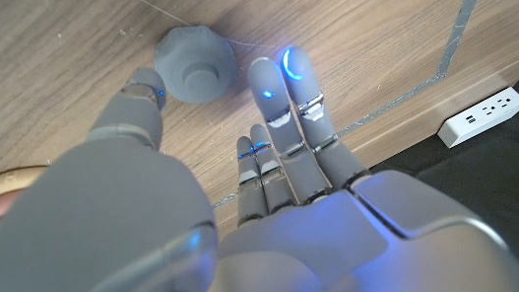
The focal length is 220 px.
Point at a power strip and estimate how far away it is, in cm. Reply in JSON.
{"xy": [485, 115], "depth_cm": 46.4}
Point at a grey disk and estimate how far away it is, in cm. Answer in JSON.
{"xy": [196, 65], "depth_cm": 15.6}
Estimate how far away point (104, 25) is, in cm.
13.7
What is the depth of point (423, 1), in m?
0.209
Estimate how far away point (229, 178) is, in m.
0.352
